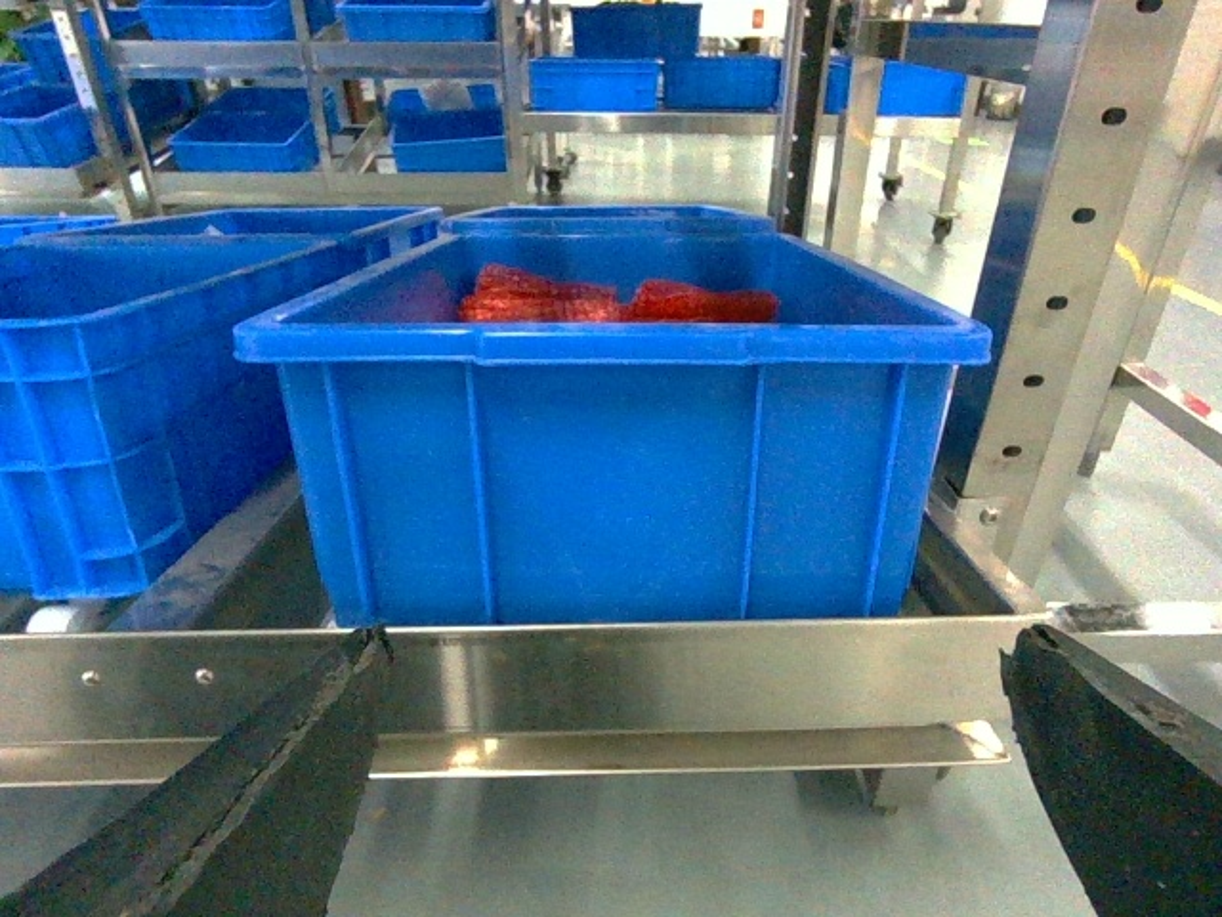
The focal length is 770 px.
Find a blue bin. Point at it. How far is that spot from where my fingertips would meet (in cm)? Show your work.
Where the fingertips would meet: at (691, 649), depth ≈ 10.1 cm
Blue bin: at (503, 472), depth ≈ 36.6 cm
Forward = object depth - fingertip depth = 36.6 - 10.1 = 26.5 cm
Right of the fingertips ≈ -6.6 cm
Down from the fingertips ≈ -2.4 cm
Total distance = √(forward² + right² + down²) = √(26.5² + (-6.6)² + (-2.4)²) = 27.4 cm
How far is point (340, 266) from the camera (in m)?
0.768
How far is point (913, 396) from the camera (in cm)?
35.3
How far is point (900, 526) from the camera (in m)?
0.387
